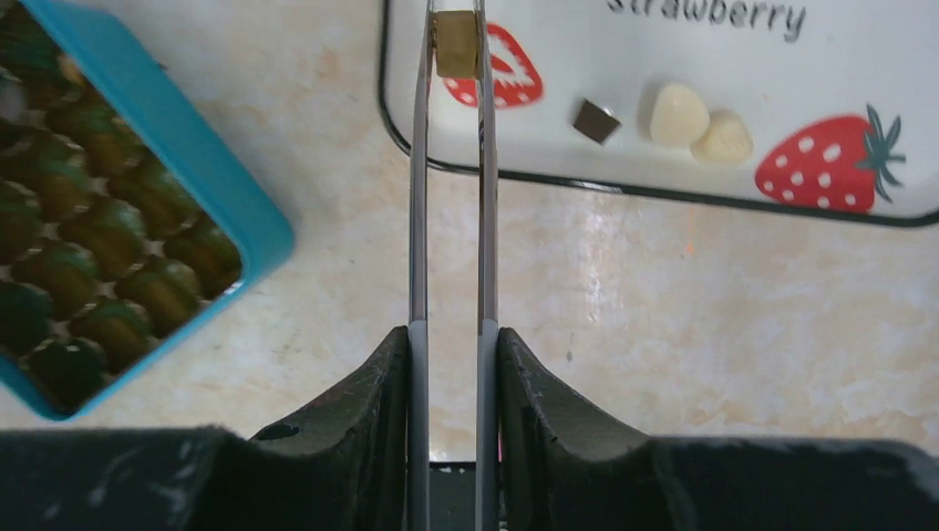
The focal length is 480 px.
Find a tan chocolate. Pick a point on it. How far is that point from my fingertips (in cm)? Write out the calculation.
Where the fingertips would meet: at (457, 335), depth ≈ 14.9 cm
Tan chocolate: at (456, 44), depth ≈ 15.5 cm
Forward = object depth - fingertip depth = 15.5 - 14.9 = 0.6 cm
Right of the fingertips ≈ 0.0 cm
Down from the fingertips ≈ -9.3 cm
Distance = √(forward² + right² + down²) = √(0.6² + 0.0² + (-9.3)²) = 9.3 cm
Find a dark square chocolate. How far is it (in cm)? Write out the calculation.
Location: (596, 121)
Opposite edges: (577, 110), (612, 133)
Size in the image = √((612 - 577)² + (133 - 110)²) = 42 px
Actual size ≈ 2.4 cm
Depth = focal length · actual size / size in the image = 480 · 2.4 / 42 = 27.4 cm
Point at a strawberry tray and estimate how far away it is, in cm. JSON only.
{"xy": [664, 194], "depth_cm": 28.1}
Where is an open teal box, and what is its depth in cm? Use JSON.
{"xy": [166, 122], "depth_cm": 25.6}
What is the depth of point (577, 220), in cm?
30.2
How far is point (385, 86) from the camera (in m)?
0.28
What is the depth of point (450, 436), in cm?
35.1
